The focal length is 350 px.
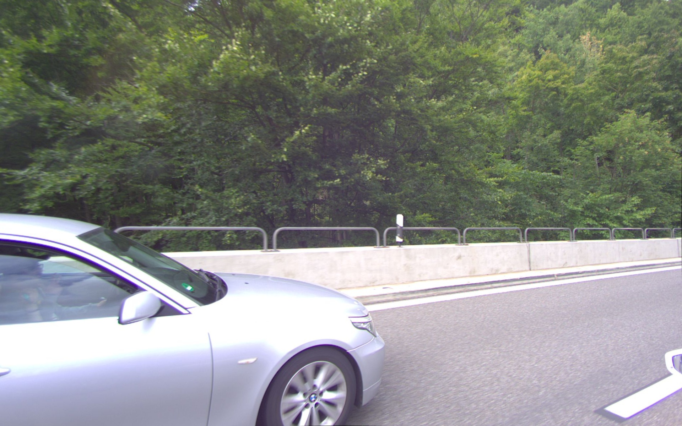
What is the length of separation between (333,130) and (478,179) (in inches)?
248

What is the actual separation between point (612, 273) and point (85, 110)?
13.9m

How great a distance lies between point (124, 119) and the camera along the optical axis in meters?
8.81

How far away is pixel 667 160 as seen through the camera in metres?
17.9

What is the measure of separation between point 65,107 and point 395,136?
8.97 m

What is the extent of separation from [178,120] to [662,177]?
22.1 metres

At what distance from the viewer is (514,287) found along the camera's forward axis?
24.2ft

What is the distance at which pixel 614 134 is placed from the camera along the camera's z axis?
17.0 meters

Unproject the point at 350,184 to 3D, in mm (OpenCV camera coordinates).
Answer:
(194, -840, 9889)

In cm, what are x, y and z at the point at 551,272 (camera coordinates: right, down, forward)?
(524, 138, 882)

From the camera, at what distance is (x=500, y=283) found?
771cm

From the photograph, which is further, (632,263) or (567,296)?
(632,263)

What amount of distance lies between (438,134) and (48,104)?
34.4 feet

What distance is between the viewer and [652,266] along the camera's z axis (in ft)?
35.8

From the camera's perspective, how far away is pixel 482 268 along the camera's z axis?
28.0ft

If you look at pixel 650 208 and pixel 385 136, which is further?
pixel 650 208

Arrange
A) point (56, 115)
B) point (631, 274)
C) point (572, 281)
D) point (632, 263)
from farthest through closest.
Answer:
point (632, 263) > point (631, 274) > point (56, 115) > point (572, 281)

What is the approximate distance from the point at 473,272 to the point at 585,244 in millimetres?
5156

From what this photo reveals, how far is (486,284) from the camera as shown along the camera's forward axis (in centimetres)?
761

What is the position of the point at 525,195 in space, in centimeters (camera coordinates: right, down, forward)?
(972, -102, 1871)

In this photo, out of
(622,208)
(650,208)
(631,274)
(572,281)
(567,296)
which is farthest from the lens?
(622,208)

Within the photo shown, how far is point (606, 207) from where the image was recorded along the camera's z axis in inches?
675

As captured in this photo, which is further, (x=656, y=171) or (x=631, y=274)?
(x=656, y=171)
